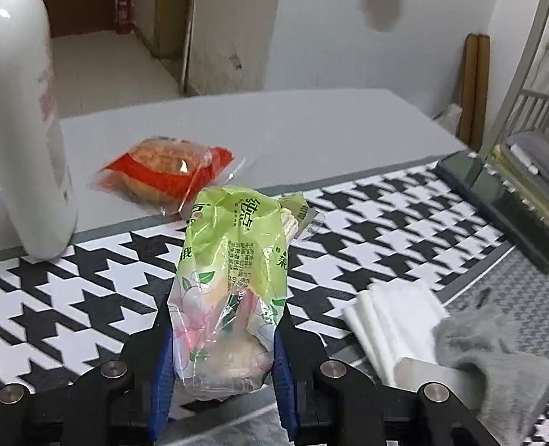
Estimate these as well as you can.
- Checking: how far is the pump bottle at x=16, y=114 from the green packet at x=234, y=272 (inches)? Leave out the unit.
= 4.4
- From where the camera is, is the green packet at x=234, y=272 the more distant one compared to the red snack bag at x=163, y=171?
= no
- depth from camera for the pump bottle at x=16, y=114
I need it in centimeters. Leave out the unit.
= 11.1
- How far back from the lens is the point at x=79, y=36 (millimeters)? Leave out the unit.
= 2658
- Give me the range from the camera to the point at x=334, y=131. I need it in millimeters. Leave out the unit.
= 356
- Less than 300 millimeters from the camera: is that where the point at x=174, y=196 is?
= yes
